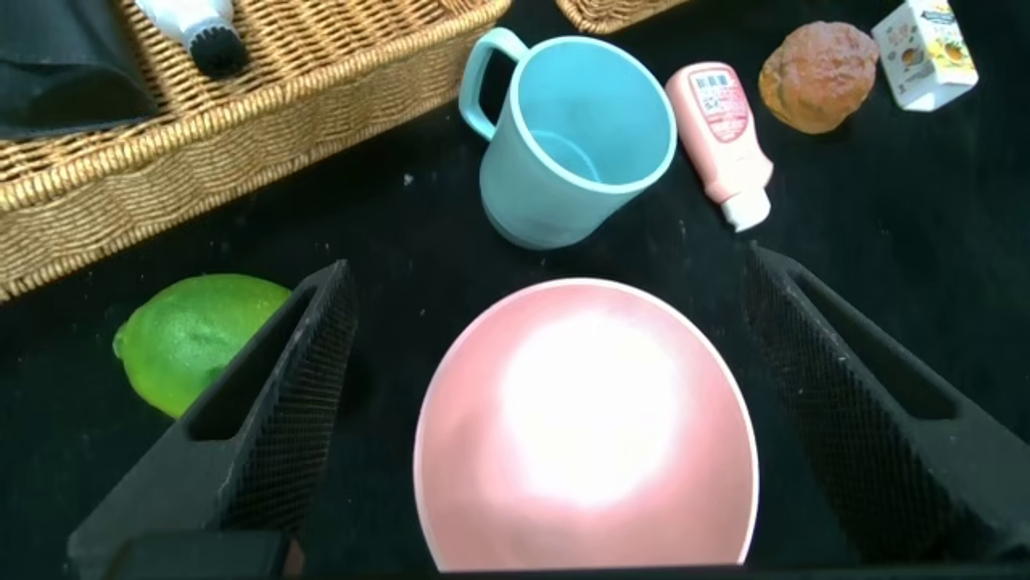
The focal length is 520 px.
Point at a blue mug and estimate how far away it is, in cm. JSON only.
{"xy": [581, 137], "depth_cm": 29.7}
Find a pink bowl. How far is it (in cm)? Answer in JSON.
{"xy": [588, 456], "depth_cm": 27.3}
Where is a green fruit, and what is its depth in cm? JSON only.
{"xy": [187, 331], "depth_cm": 19.3}
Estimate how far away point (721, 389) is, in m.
0.239
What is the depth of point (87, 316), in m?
0.237
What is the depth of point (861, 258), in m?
0.377
